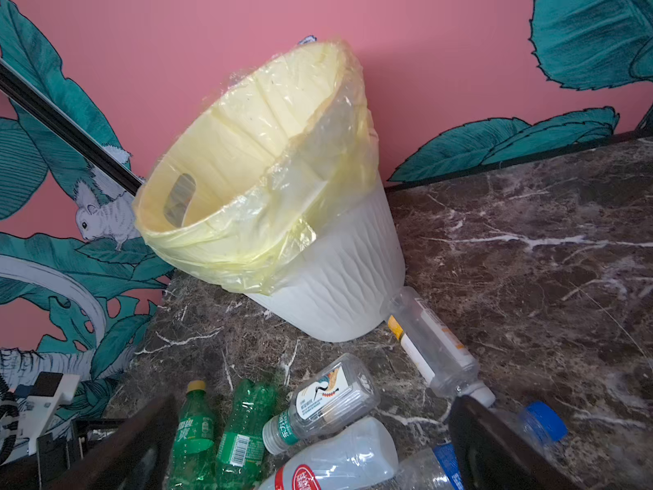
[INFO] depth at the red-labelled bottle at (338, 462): 29 cm
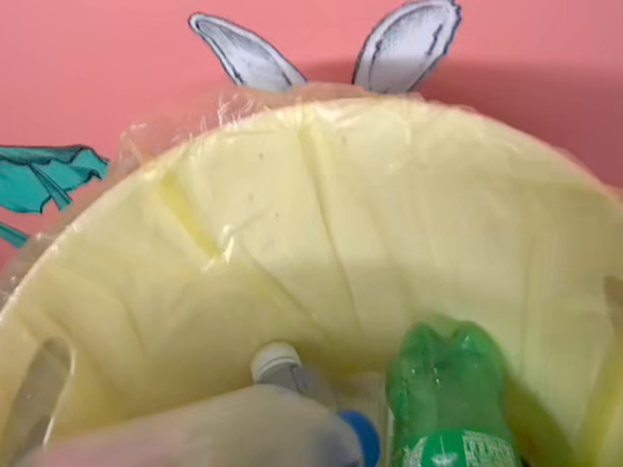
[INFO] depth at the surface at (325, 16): 39 cm
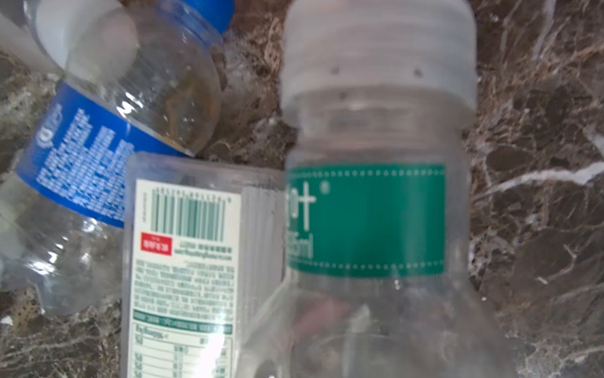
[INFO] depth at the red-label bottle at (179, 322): 14 cm
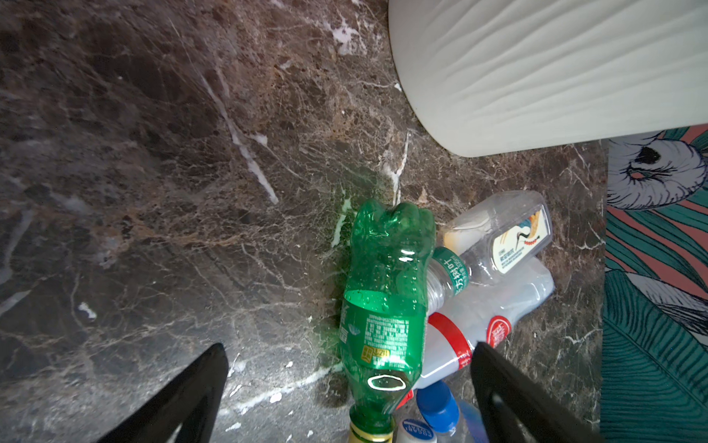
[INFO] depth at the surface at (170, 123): 14 cm
